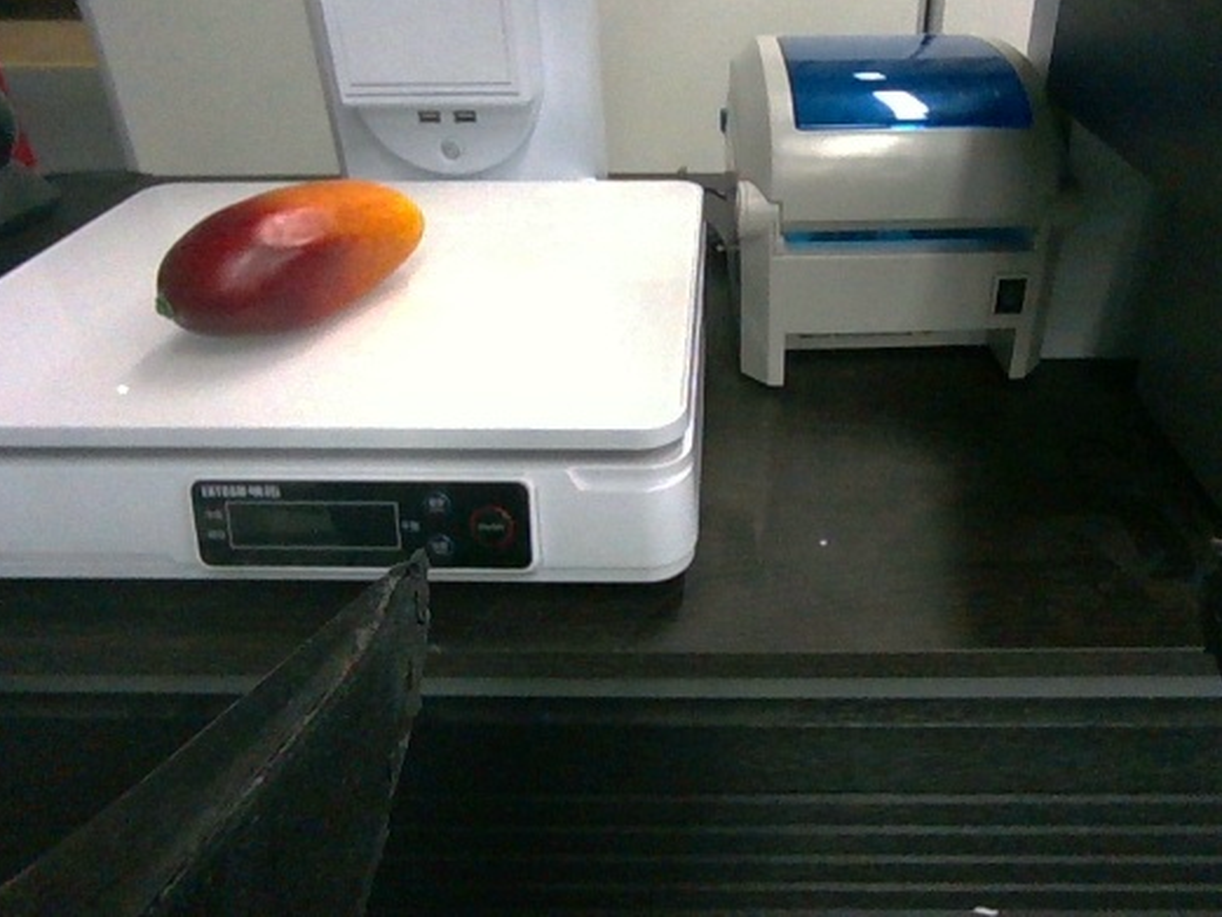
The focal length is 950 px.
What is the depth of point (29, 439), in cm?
35.7
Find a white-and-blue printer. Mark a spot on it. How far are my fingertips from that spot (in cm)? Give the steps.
Where the fingertips would meet: pixel (799, 587), depth ≈ 10.1 cm
White-and-blue printer: pixel (892, 202), depth ≈ 49.1 cm
Forward = object depth - fingertip depth = 49.1 - 10.1 = 39.0 cm
Right of the fingertips ≈ 8.3 cm
Down from the fingertips ≈ -11.1 cm
Straight-line distance = sqrt(forward^2 + right^2 + down^2) = sqrt(39.0^2 + 8.3^2 + (-11.1)^2) = 41.4 cm
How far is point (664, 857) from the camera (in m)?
0.423
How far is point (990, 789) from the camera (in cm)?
40.9
